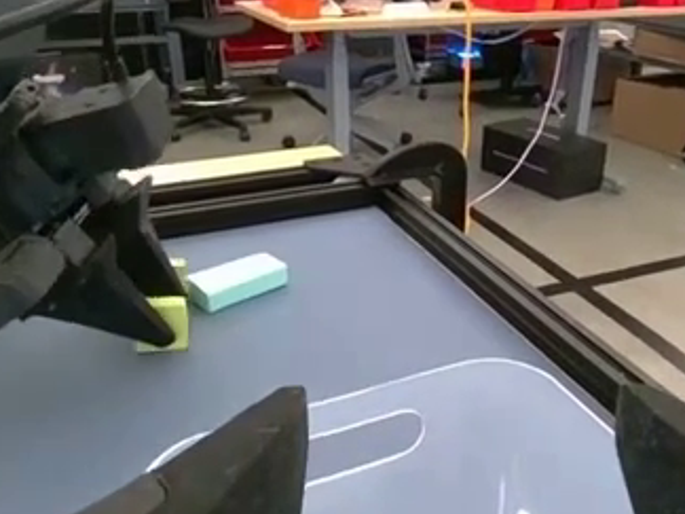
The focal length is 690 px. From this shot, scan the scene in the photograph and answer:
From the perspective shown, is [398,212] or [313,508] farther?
[398,212]

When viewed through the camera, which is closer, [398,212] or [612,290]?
[398,212]

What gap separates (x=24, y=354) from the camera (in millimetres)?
397

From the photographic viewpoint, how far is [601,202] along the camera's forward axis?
2.783m

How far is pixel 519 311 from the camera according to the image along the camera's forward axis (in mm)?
408

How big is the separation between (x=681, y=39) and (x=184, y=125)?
2.474 meters

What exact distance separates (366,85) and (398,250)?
2.722 metres

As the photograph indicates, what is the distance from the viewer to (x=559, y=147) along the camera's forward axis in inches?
109.41

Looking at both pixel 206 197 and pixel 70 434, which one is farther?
pixel 206 197

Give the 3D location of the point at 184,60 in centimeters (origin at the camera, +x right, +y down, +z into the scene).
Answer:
(-81.0, -102.0, 369.5)

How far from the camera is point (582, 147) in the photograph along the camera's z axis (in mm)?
2772

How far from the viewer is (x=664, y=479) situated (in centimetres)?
8.6

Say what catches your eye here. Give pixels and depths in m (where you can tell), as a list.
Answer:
- clear tray (413, 438)
- green block (235, 282): 0.441 m
- yellow block (178, 314): 0.400 m

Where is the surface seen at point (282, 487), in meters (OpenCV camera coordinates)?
(-0.008, 0.030, 0.087)

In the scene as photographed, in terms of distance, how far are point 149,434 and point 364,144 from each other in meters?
3.089

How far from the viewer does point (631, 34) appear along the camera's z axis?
345.6cm

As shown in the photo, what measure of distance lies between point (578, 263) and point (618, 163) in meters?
1.157

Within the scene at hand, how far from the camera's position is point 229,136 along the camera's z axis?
11.587 ft
